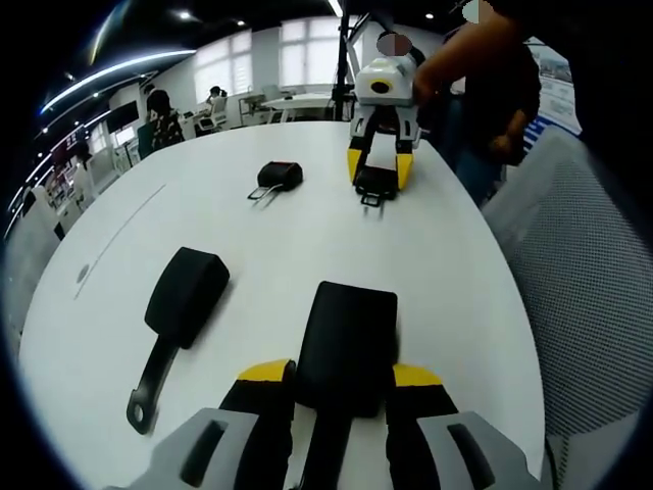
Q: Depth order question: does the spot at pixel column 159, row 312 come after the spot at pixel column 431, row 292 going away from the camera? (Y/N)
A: N.
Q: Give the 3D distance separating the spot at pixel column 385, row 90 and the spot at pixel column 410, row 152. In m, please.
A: 0.093 meters.
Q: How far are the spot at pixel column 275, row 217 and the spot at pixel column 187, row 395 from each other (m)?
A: 0.190 meters.
